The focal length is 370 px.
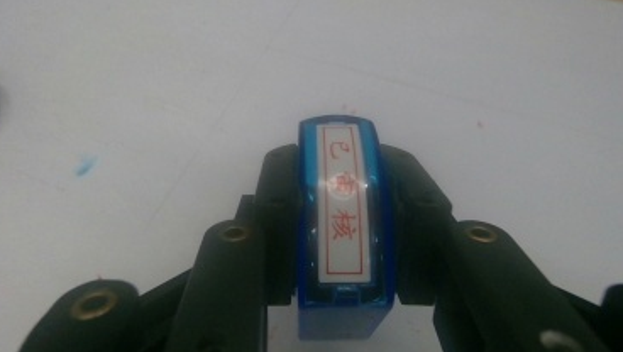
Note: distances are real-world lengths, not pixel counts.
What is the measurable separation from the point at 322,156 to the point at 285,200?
19 mm

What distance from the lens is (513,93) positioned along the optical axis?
22.3 cm

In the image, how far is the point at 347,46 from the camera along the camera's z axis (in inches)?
9.39

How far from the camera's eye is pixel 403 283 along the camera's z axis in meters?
0.084

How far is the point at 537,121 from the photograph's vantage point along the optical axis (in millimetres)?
212

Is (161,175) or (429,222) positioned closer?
(429,222)

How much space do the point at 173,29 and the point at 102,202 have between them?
0.131 metres

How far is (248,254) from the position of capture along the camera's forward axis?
66mm

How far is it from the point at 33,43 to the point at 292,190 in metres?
0.240

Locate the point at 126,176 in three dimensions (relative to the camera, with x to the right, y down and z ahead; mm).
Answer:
(-89, 0, 176)

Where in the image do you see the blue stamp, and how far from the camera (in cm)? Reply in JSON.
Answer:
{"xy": [341, 236], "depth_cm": 8.5}

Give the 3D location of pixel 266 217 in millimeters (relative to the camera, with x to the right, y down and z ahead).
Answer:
(-9, 9, 78)

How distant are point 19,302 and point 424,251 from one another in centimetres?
15.5

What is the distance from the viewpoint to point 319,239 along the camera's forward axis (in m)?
0.085

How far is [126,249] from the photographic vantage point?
0.156 meters

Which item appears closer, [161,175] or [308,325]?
[308,325]

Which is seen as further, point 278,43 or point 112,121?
point 278,43

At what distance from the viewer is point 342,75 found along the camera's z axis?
22.3cm
